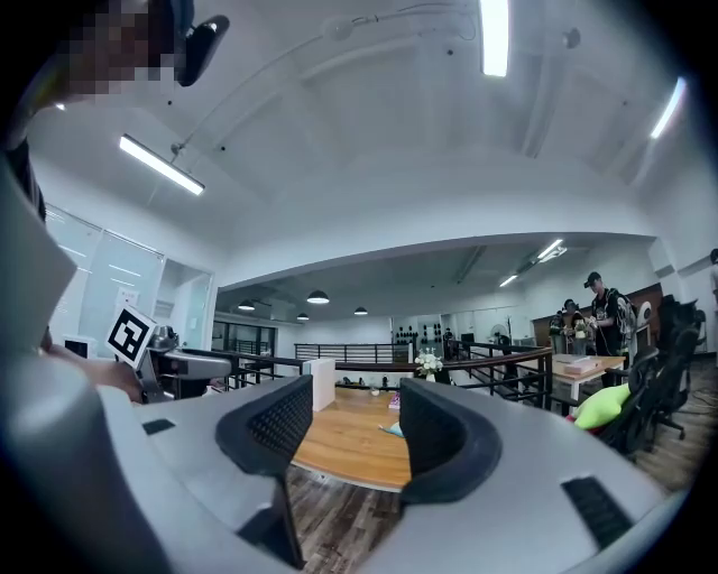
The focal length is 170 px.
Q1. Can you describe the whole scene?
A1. This is a wide fisheye view of an indoor workspace with white walls, a high ceiling and long strip lights. A gripper with black jaws is open in front of a wooden table, with a dark railing behind it. A few people stand near another table on the right, close to some black office chairs.

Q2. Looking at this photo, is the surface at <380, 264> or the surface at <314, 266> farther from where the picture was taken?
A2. surface at <380, 264>

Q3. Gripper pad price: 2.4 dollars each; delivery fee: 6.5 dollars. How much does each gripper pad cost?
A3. 2.4 dollars

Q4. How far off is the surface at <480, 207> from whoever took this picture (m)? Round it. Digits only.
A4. 1.5

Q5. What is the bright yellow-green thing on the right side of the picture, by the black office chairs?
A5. It looks like a cushion or soft item

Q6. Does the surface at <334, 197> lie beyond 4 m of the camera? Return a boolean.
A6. false

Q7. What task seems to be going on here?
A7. Someone seems to be holding a gripper over a wooden table, perhaps about to handle the items on it.

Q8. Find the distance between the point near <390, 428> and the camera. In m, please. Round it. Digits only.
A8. 0.7

